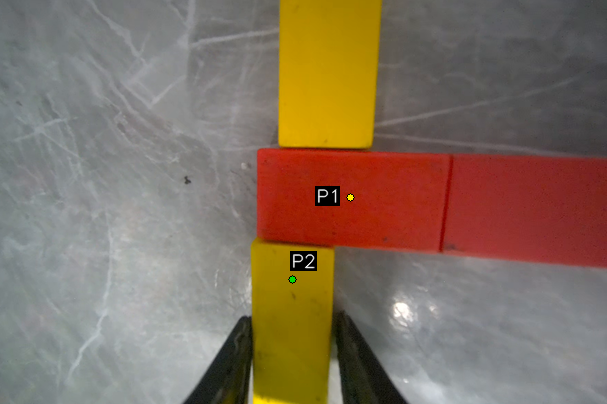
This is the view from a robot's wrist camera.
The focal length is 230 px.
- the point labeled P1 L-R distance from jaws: right 2.0 cm
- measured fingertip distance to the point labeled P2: 2.8 cm
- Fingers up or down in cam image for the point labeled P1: up
